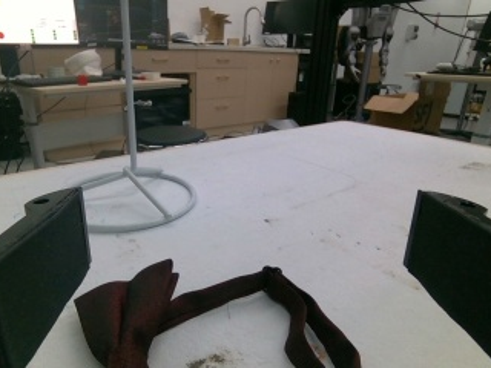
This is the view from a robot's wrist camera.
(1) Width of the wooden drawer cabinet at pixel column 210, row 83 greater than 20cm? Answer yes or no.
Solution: Yes
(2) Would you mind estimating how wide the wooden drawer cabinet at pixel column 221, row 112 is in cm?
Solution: 28.0
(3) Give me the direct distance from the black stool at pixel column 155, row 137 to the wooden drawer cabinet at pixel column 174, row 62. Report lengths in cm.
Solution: 181.2
